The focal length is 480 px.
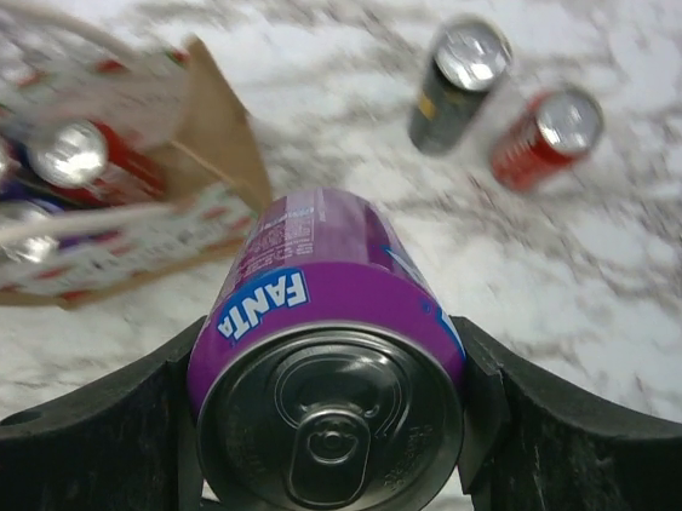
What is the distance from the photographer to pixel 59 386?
0.462m

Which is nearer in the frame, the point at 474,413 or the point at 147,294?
the point at 474,413

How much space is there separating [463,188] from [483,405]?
0.397m

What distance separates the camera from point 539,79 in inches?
19.20

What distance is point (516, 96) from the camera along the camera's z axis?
0.486m

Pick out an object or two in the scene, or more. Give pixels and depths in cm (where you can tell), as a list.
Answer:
- red Coca-Cola can [546, 137]: 36.6 cm
- bag [125, 204]
- dark can [457, 85]: 33.8 cm

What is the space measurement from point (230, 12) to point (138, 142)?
0.655 ft

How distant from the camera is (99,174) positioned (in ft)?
1.190

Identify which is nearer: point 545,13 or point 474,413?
point 474,413

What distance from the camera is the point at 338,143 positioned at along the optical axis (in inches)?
19.01

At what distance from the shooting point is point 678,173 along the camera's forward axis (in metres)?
0.478

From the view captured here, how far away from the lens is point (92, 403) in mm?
81

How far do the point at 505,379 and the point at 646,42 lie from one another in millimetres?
546

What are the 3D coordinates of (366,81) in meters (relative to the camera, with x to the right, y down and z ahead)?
(0.026, -0.177, 0.488)

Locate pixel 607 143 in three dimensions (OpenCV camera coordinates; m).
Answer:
(0.275, -0.116, 0.481)

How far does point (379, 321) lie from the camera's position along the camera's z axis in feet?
0.320

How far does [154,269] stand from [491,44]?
340 mm

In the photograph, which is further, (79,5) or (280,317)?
(79,5)
